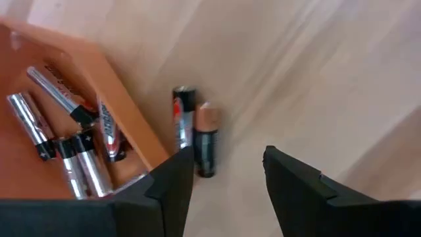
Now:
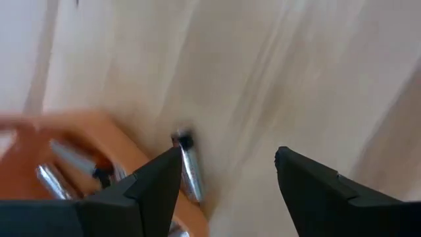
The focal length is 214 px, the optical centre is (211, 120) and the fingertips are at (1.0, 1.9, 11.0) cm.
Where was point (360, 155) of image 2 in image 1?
[362, 158]
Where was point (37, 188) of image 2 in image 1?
[6, 115]
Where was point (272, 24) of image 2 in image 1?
out of view
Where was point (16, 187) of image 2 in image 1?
out of view
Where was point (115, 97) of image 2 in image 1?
[116, 31]
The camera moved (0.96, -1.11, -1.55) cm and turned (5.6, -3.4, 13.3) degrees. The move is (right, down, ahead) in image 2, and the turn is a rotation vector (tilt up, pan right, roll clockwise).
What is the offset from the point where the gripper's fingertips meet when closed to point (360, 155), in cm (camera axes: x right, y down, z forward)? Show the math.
Match in image 1: (362, 158)
Lens distortion: small
With the camera's turn undone = (362, 158) rotated by (-5.6, 3.4, -13.3) degrees = (392, 142)
Parallax in x = 392 - 360 = 32 px
Pixels from centre = 392 - 211 = 181 px
Depth = (focal length * move right - pixels from centre * move ahead) / parallax = (214 * 0.96 - 181 * (-1.55)) / 32 = (205.44 - (-280.55)) / 32 = 485.99 / 32 = 15.2 cm
Right of the camera = (x - centre x) * depth / focal length = (360 - 211) * 15.2 / 214 = 10.6 cm
Down from the camera = (y - centre y) * depth / focal length = (155 - 120) * 15.2 / 214 = 2.5 cm
From the fingertips = (right, down, depth) - fingertips = (10.6, 2.5, 15.2) - (1.0, 1.9, 11.0) = (9.6, 0.6, 4.2) cm
Between the fingers? no
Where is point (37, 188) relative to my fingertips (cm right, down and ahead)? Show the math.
Match in image 1: (6, 115)
Lens distortion: small
With the camera's turn undone = (6, 115) rotated by (-5.6, 3.4, -13.3) degrees = (33, 180)
Parallax in y = 180 - 188 = -8 px, too small to triangulate
Depth by eye ~ 17.0 cm
Right of the camera ~ -14.1 cm
Down from the camera ~ 5.5 cm
From the fingertips = (right, down, depth) - fingertips = (-14.1, 5.5, 17.0) - (1.0, 1.9, 11.0) = (-15.1, 3.6, 6.0) cm
Between the fingers? no
